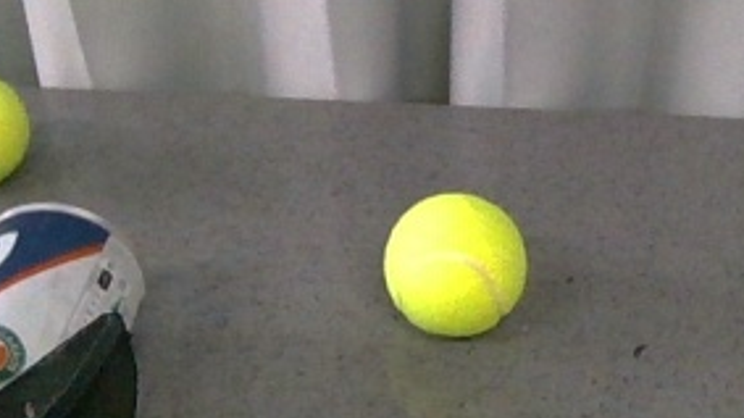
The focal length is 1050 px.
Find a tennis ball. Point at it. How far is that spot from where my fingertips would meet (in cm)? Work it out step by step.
Where the fingertips would meet: pixel (551, 350), depth ≈ 10.0 cm
Tennis ball: pixel (453, 248), depth ≈ 48.0 cm
Ahead = object depth - fingertip depth = 48.0 - 10.0 = 38.0 cm
Right of the fingertips ≈ -1.5 cm
Down from the fingertips ≈ 3.8 cm
Total distance = √(ahead² + right² + down²) = √(38.0² + (-1.5)² + 3.8²) = 38.2 cm
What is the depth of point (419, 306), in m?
0.486
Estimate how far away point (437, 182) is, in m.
0.629
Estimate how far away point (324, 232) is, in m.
0.583
